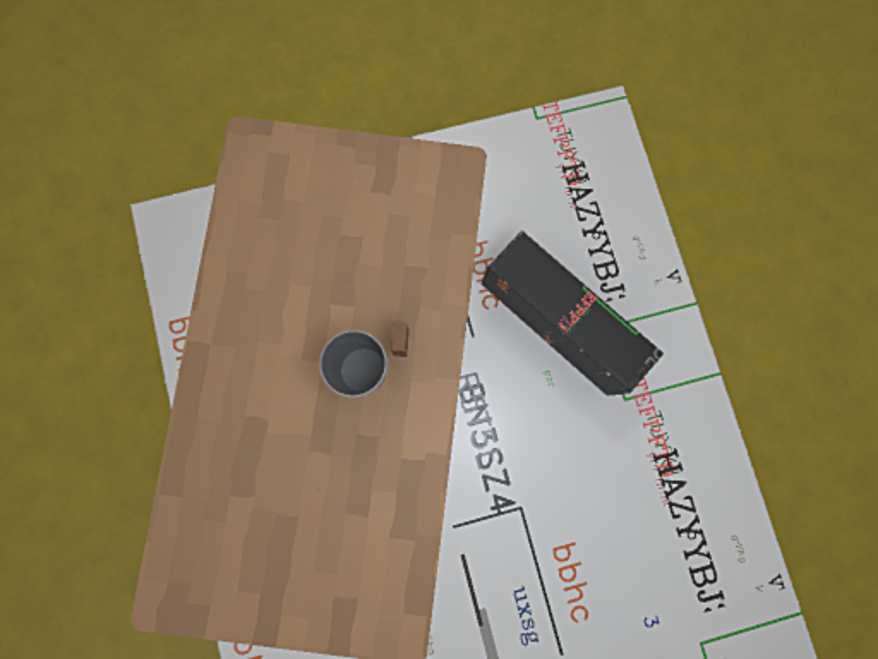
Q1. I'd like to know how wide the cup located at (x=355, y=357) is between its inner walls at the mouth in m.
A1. 0.061

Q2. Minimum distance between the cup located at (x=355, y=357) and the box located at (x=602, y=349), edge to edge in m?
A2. 0.134

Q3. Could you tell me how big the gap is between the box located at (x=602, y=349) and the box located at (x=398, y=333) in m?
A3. 0.098

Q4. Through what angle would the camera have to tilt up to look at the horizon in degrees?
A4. 81

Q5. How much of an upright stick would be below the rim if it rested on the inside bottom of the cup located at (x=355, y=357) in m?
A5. 0.087

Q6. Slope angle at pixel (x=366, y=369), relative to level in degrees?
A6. 0

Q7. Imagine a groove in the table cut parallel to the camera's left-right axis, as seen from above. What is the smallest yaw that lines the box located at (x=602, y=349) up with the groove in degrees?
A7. 42

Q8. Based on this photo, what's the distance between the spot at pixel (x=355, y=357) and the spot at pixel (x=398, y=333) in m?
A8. 0.073

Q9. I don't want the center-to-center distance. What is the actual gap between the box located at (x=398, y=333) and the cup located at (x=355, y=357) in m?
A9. 0.007

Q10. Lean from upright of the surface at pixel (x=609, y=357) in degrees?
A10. 89

